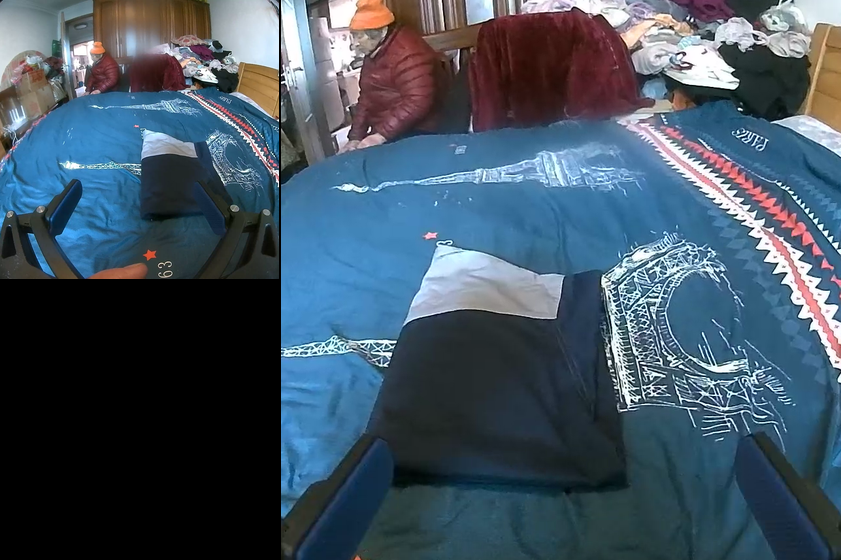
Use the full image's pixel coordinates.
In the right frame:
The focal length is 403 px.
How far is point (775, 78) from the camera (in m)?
1.070
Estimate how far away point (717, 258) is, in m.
0.571
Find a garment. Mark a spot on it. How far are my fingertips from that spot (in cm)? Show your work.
Where the fingertips would meet: pixel (562, 440), depth ≈ 12.9 cm
Garment: pixel (501, 398), depth ≈ 39.8 cm
Ahead = object depth − fingertip depth = 39.8 − 12.9 = 26.9 cm
Right of the fingertips ≈ -5.9 cm
Down from the fingertips ≈ 3.3 cm
Total distance = √(ahead² + right² + down²) = √(26.9² + (-5.9)² + 3.3²) = 27.7 cm
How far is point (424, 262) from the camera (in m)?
0.632
